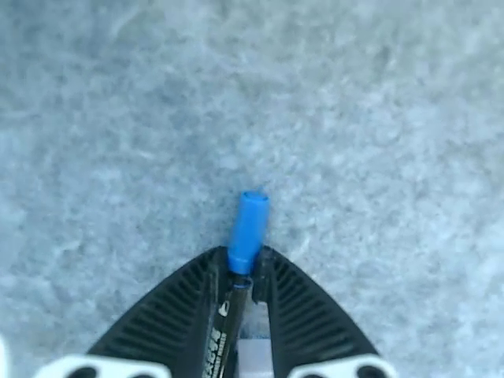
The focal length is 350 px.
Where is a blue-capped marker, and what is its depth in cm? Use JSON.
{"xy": [248, 224], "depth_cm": 11.0}
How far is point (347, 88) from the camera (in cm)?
9.6
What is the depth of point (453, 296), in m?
0.119
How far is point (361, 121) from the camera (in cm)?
9.9
